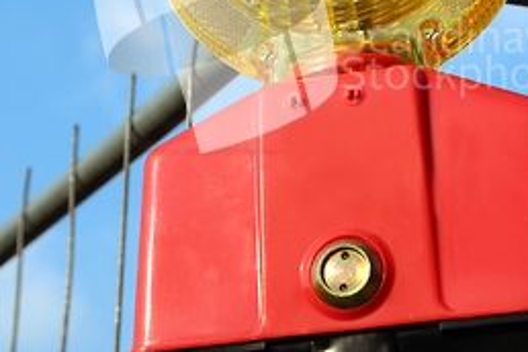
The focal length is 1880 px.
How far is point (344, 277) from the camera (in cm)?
87.1
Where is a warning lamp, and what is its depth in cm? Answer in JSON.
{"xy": [353, 111], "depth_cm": 91.5}
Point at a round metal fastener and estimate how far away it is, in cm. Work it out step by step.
Position in the image: (346, 273)
Edge pixels: (314, 289), (379, 258)
Apparent size = sqrt((379 - 314)**2 + (289 - 258)**2) = 72 px
Physical size ~ 3.4 cm
Distance from the camera = focal length * physical size / apparent size = 1880 * 3.4 / 72 = 88.8 cm
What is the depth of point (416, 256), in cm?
87.0
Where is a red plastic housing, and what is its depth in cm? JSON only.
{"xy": [377, 195], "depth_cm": 89.0}
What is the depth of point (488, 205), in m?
0.879
